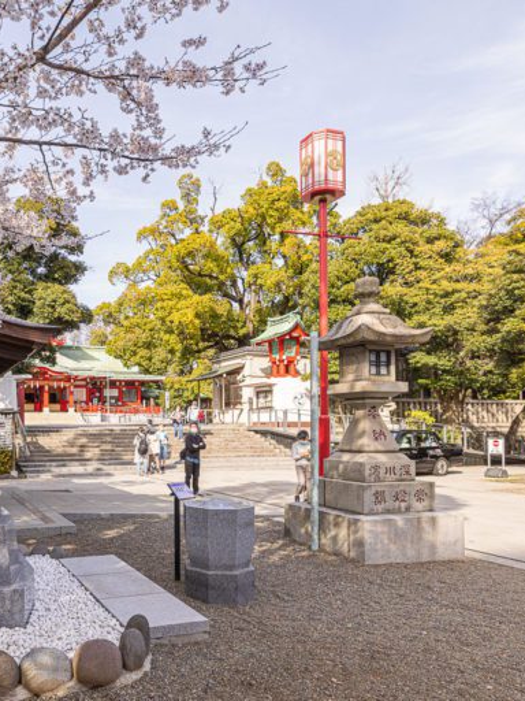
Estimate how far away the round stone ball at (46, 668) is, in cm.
383.4
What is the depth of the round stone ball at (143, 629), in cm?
448.8
